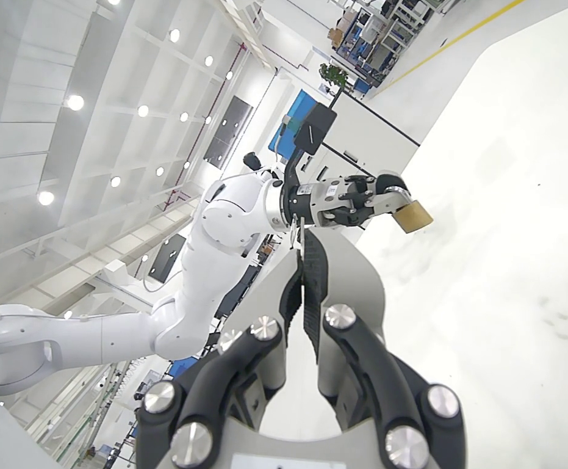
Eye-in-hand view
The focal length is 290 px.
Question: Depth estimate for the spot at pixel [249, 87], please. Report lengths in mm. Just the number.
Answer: 6099

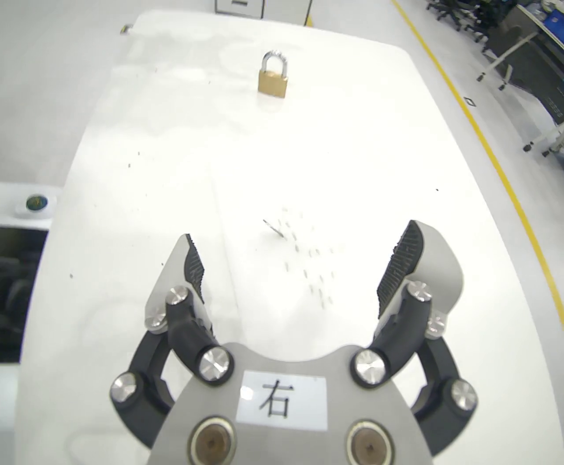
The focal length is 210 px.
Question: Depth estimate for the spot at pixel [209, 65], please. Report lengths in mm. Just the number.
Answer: 354

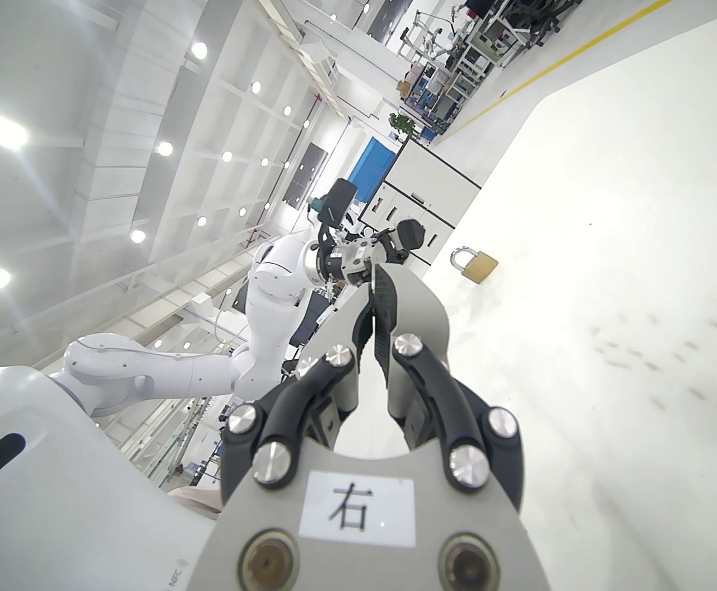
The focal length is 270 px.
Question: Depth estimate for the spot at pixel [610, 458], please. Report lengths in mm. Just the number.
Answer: 148

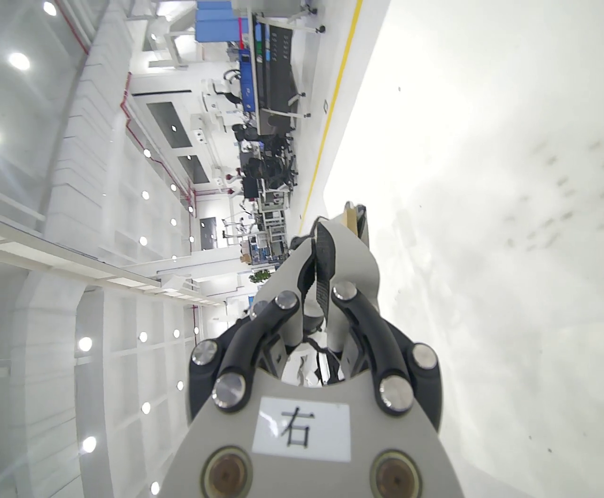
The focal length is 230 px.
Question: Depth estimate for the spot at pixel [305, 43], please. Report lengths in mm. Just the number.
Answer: 2693

